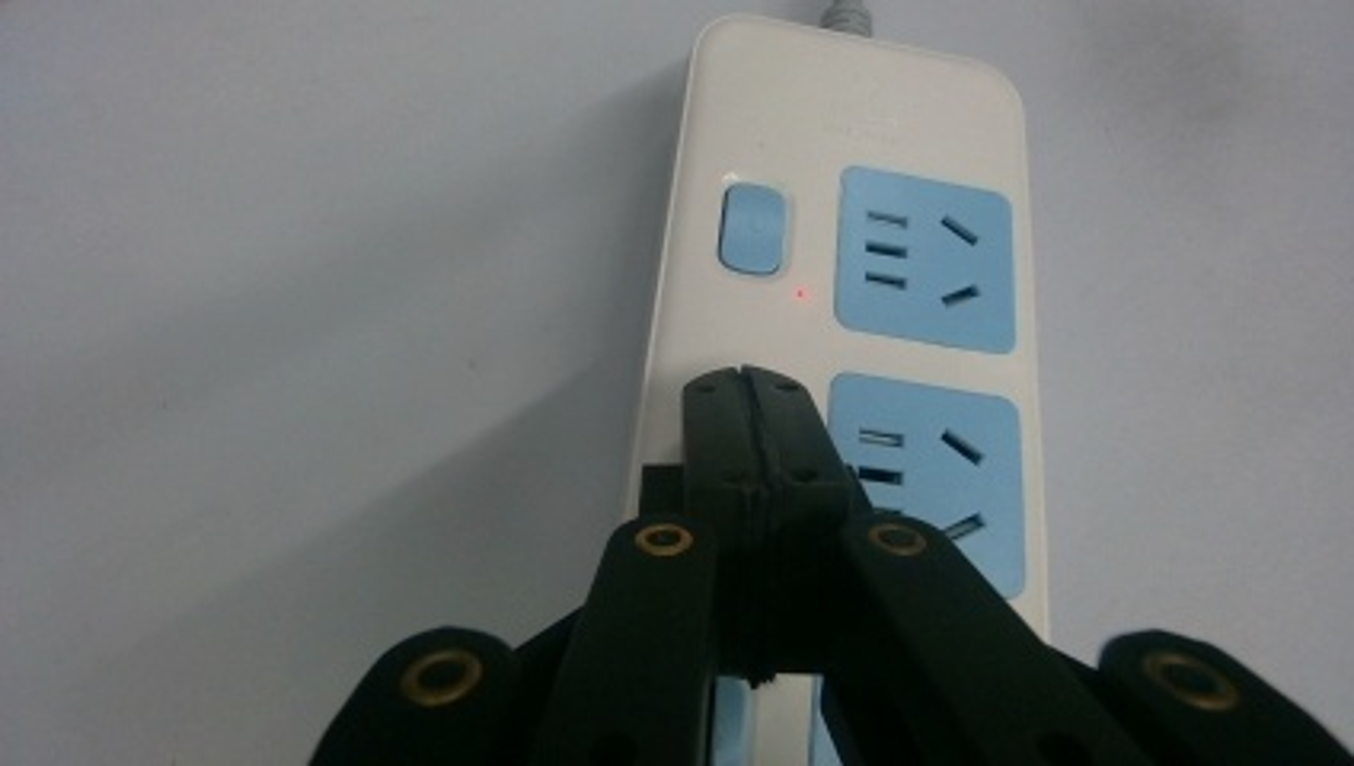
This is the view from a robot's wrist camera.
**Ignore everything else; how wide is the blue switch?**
about 12 millimetres

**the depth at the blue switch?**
about 124 millimetres

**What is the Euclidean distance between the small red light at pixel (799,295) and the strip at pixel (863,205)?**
about 23 millimetres

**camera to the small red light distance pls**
about 121 millimetres

